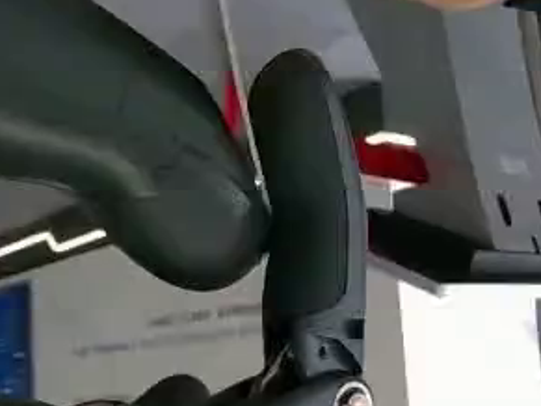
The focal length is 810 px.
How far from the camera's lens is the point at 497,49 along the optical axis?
4.190ft

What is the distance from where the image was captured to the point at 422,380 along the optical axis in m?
3.172

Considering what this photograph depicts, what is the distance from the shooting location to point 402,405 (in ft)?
10.211

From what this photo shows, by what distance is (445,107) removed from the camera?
1179 mm

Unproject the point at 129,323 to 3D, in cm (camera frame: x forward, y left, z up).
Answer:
(471.2, 82.7, -71.0)

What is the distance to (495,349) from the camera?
3.573m

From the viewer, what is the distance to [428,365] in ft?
10.556

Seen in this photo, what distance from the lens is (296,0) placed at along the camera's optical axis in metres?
2.616

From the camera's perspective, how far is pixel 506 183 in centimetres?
118.2

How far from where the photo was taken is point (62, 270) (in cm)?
542.9

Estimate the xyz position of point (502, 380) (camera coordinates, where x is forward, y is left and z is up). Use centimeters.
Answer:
(354.6, -104.6, -80.2)
